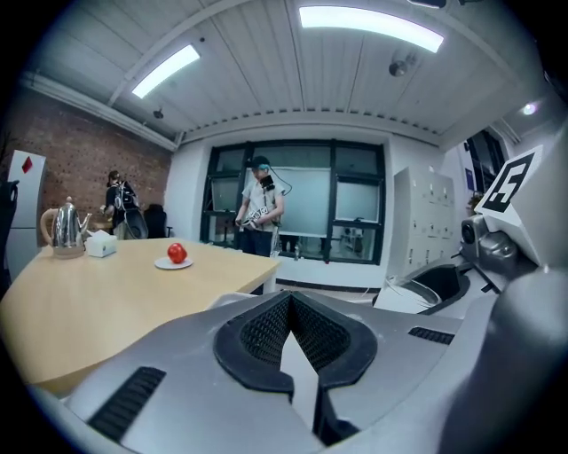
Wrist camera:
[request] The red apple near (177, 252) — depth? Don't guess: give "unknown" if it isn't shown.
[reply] 41 centimetres
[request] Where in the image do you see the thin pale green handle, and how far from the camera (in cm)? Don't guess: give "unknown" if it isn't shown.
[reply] unknown
